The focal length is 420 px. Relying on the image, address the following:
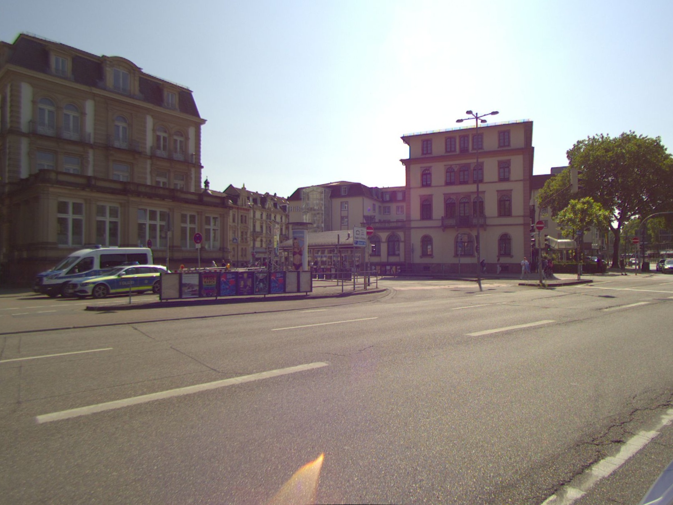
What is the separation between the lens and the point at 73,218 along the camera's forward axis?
93.8 feet

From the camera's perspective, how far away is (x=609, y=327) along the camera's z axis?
828 cm

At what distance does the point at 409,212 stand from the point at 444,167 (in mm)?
6366

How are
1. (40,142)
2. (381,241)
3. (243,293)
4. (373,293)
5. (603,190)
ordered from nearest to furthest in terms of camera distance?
(243,293), (373,293), (40,142), (381,241), (603,190)

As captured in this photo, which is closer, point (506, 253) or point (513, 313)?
point (513, 313)

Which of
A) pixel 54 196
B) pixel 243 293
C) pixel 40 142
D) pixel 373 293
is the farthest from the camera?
pixel 40 142

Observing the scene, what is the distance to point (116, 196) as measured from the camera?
30.5m

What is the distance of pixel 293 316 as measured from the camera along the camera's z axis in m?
11.3

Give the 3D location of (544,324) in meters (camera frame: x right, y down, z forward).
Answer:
(4.40, 1.46, 8.66)

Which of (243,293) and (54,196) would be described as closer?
(243,293)

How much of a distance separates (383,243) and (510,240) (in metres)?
14.6

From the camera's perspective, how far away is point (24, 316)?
39.7 ft

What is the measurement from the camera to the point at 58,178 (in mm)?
27865

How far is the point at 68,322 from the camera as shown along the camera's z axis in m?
10.5

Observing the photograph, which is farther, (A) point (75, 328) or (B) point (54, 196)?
(B) point (54, 196)

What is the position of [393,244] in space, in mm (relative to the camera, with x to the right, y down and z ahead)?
(7120, -944, 51034)

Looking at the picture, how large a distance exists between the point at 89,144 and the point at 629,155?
2565 inches

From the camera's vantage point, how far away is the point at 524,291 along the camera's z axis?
19.8 meters

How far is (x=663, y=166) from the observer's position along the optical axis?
52.1 m

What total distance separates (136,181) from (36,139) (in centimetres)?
765

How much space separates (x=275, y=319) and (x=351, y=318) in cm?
196

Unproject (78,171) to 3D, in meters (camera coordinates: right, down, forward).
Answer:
(-20.95, -6.31, 35.00)

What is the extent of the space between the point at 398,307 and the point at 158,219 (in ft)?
106
